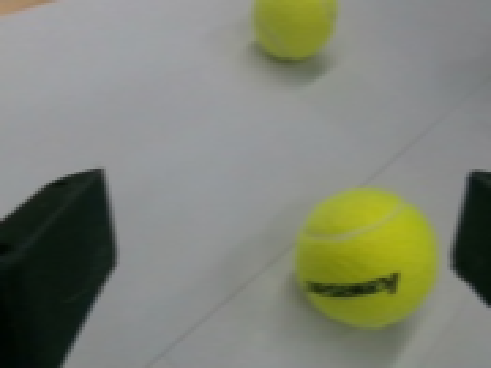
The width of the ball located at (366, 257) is 6.1 cm.
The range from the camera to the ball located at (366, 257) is 17.1 cm.
